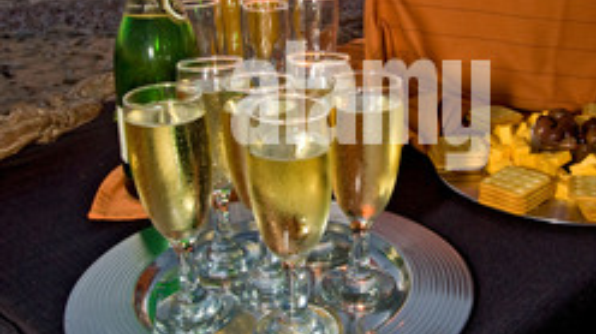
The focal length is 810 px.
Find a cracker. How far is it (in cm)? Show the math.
Pixel: (515, 188)
Edges: (479, 193), (551, 186)
Size in pixels = sqrt((551 - 479)**2 + (193 - 186)**2) = 72 px
Actual size ~ 6.9 cm
Depth = focal length * actual size / size in pixels = 810 * 6.9 / 72 = 77.6 cm
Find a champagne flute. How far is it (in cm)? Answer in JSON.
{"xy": [291, 215], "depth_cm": 53.5}
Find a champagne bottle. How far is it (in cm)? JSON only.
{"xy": [147, 8], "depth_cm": 77.4}
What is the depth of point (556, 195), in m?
0.791
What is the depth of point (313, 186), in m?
0.534
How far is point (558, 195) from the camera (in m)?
0.789
